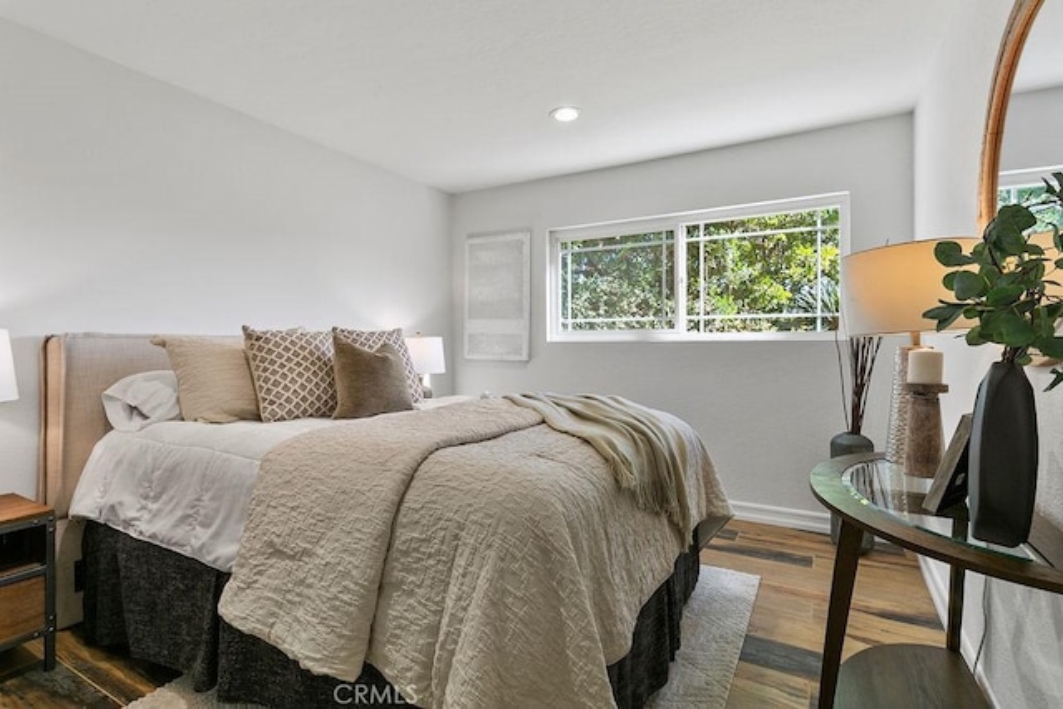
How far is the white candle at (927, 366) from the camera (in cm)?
140.5
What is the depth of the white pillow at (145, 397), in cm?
220.7
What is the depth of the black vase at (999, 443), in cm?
91.3
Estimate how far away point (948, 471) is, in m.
1.122
